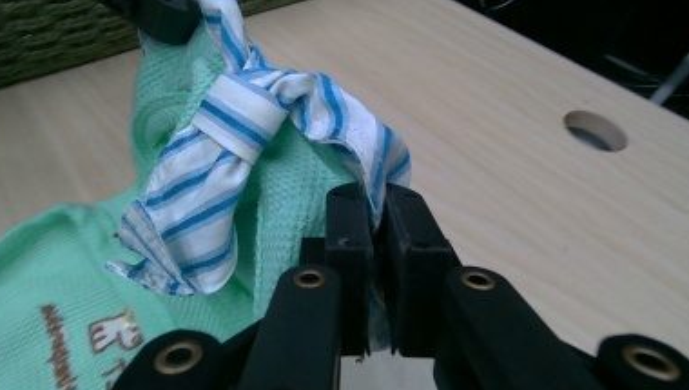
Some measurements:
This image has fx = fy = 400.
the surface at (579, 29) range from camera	50 in.
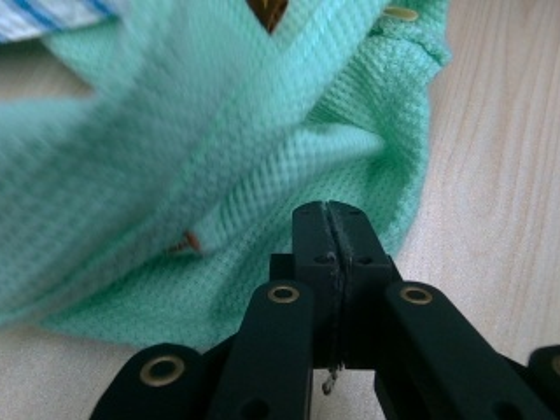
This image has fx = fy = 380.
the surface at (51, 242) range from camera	3 in.
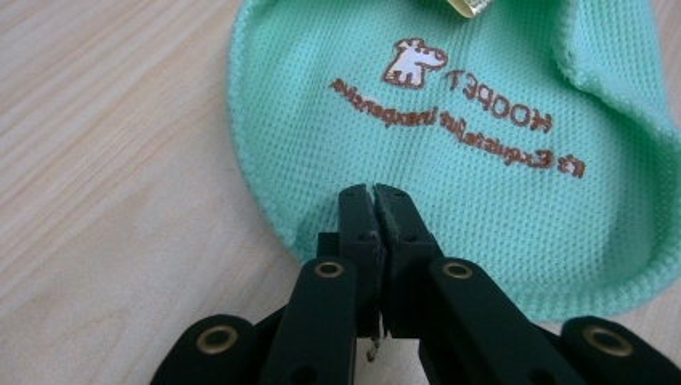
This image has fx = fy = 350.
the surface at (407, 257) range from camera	3 in.
